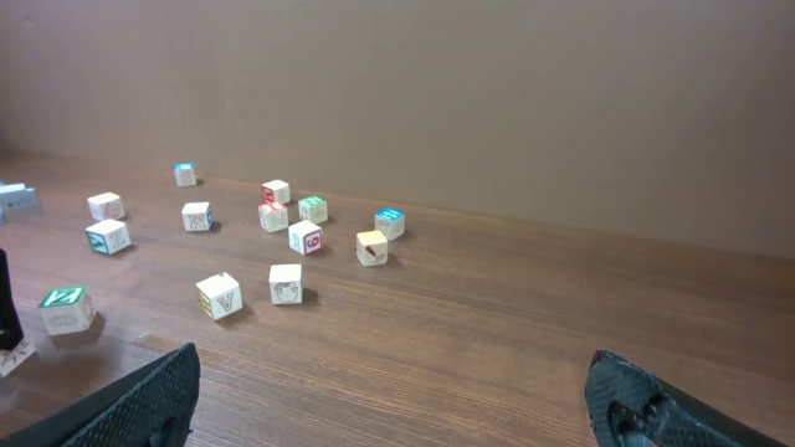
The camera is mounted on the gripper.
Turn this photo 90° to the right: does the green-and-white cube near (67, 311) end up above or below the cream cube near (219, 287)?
Above
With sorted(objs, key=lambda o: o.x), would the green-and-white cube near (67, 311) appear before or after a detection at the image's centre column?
Before
